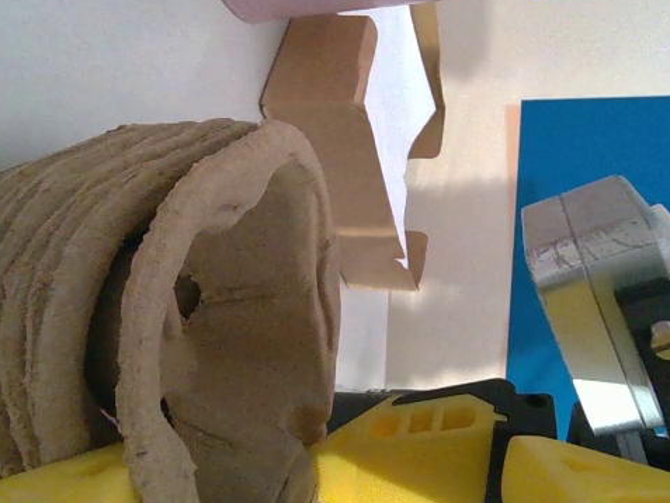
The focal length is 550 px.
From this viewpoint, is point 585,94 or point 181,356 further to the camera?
point 585,94

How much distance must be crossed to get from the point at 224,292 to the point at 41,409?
0.078 metres

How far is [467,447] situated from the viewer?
151 millimetres

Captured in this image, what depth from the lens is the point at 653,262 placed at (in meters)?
0.087

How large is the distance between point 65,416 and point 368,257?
324 mm

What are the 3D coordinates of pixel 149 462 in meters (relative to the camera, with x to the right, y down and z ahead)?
(-0.026, 0.029, 0.076)

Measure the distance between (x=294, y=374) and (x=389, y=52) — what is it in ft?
1.049

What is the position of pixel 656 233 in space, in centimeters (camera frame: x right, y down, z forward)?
(5.2, -0.3, 9.0)

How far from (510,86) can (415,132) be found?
169 mm

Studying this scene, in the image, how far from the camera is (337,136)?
0.297 meters

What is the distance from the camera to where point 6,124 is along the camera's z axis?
14.9 centimetres

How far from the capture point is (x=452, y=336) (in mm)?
638

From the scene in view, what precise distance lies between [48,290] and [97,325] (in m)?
0.010

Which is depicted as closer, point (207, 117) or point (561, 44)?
point (207, 117)

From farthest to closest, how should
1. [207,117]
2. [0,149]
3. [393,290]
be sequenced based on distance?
[393,290]
[207,117]
[0,149]

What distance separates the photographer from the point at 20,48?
0.500ft

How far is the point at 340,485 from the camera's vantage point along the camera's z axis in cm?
16.7

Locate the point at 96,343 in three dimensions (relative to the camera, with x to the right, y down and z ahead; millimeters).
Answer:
(-39, 15, 88)

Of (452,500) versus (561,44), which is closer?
(452,500)

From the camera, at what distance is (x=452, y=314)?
0.638 m

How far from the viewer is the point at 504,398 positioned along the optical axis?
163 mm

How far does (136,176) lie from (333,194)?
0.825 ft

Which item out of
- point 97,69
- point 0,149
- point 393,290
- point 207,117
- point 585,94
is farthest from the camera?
point 585,94
